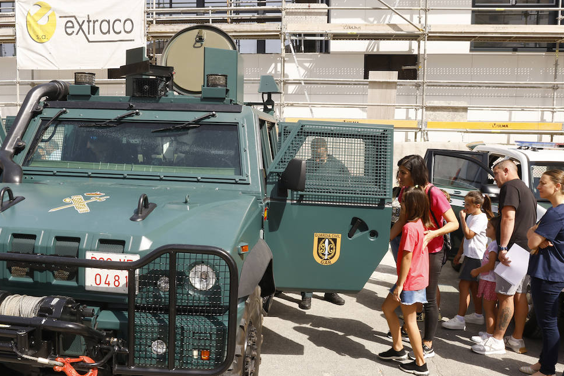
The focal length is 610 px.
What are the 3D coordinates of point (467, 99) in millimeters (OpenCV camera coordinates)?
(4832, -2294, 16232)

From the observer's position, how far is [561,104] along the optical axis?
53.0ft

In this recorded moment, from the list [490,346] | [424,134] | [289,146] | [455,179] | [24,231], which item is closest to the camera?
[24,231]

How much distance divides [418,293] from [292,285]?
113 cm

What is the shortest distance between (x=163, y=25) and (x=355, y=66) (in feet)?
17.0

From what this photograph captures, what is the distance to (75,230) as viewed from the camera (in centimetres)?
344

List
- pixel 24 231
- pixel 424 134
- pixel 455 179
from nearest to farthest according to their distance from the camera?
1. pixel 24 231
2. pixel 455 179
3. pixel 424 134

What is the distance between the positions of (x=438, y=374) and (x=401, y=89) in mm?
11540

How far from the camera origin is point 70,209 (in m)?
3.78

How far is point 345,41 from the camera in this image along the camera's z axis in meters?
16.4

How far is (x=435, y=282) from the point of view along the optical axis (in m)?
5.78

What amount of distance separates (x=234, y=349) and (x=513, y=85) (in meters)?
13.9

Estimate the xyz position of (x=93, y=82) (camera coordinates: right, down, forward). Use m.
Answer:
(-1.75, -0.98, 5.63)

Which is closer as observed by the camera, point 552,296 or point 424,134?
point 552,296

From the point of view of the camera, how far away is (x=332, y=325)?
6.61 metres

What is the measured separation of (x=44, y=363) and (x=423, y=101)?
508 inches

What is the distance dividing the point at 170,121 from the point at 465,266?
3639mm

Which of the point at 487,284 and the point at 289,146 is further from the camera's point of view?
the point at 487,284

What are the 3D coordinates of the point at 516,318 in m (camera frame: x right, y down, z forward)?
(2.31, 1.30, 6.09)

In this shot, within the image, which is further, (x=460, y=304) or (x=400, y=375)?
(x=460, y=304)

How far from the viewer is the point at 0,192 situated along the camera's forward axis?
3879 millimetres

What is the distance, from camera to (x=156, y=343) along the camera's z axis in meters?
3.26

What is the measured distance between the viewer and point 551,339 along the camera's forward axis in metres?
5.08
